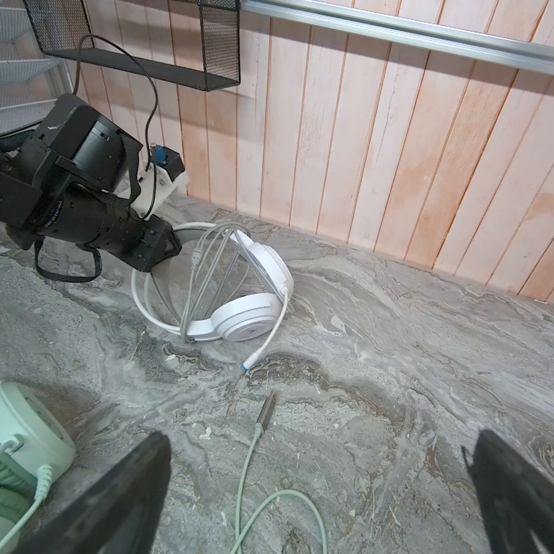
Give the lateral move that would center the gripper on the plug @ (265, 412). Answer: Left by 62 mm.
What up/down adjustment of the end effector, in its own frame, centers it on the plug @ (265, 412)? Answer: Down by 229 mm.
